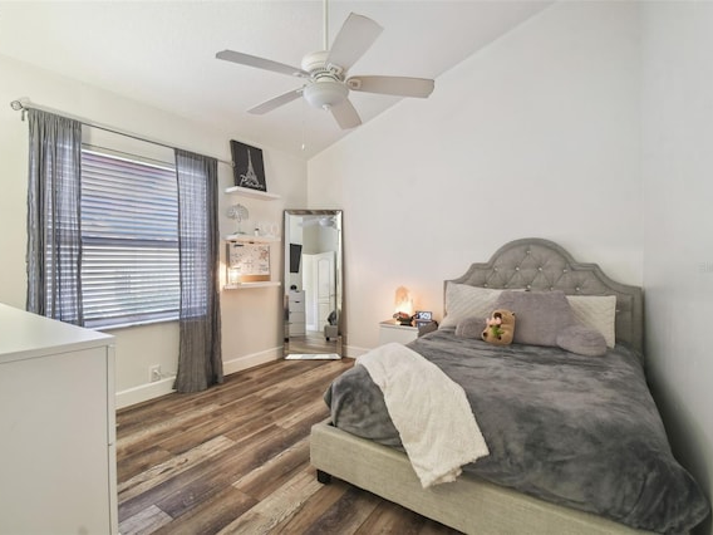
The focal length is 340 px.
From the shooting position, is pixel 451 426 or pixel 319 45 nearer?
pixel 451 426

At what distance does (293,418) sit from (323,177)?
3.02 metres

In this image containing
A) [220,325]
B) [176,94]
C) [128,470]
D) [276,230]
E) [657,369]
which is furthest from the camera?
[276,230]

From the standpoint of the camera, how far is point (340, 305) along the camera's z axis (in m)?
4.26

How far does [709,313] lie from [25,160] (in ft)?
12.4

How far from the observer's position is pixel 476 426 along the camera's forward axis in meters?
1.43

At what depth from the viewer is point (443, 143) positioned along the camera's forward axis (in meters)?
3.66

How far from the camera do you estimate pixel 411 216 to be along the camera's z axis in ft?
12.7

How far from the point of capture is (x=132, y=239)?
2.81 m

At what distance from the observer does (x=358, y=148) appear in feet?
13.8

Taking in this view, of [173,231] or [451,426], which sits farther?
[173,231]

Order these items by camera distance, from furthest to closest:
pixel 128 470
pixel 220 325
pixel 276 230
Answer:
pixel 276 230, pixel 220 325, pixel 128 470

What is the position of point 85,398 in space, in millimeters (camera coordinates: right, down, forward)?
(-835, 404, 1010)

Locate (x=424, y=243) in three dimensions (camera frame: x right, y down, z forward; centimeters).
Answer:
(74, -27, 378)

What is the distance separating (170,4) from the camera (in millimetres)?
2032

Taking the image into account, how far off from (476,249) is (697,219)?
2.00 meters

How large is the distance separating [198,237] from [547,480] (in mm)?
3133

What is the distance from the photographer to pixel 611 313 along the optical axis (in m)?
2.63

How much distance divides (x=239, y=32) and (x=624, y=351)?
348 centimetres

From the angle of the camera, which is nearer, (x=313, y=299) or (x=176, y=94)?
(x=176, y=94)

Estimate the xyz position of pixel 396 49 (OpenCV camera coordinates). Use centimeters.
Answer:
(33, -187, 294)

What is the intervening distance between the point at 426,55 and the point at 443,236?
1734 millimetres

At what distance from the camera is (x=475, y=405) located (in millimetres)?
1493
